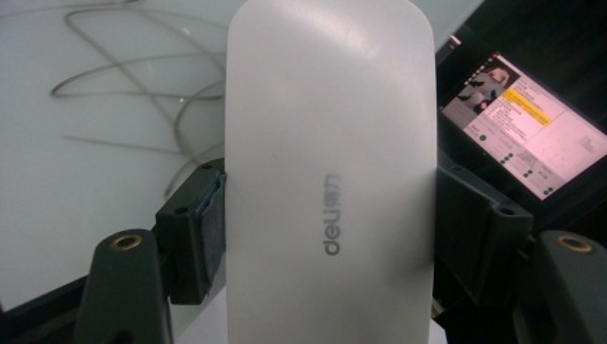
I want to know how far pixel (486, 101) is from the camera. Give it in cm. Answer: about 139.9 cm
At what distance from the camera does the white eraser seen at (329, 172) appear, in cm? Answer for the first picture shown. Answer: about 8.8 cm
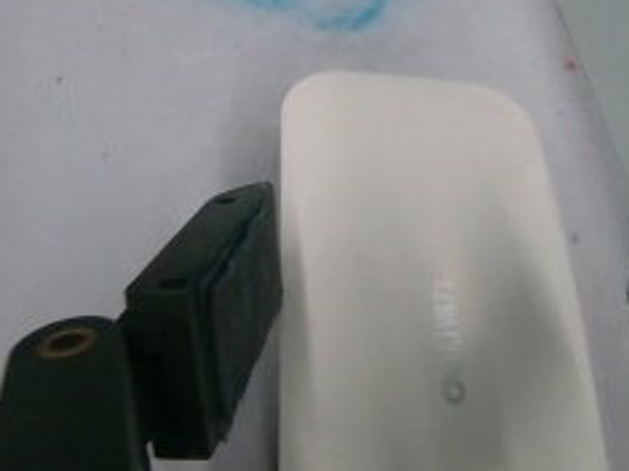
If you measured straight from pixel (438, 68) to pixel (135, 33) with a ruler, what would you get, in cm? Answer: about 8.2 cm
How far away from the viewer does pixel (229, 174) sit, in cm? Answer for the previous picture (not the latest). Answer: about 8.9 cm
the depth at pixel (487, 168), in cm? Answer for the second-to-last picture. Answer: about 141.2 cm
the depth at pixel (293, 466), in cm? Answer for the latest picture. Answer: about 10.1 cm
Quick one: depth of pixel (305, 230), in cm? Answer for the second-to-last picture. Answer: about 8.7 cm
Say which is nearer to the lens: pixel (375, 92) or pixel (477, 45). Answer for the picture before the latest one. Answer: pixel (375, 92)
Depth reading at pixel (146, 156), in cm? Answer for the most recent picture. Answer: about 14.6 cm
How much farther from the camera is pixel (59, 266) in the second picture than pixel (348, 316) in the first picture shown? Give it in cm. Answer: 4.8 cm
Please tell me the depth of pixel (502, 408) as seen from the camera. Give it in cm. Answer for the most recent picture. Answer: about 10.5 cm
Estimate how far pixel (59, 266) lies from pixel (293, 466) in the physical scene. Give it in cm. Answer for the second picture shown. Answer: about 6.9 cm
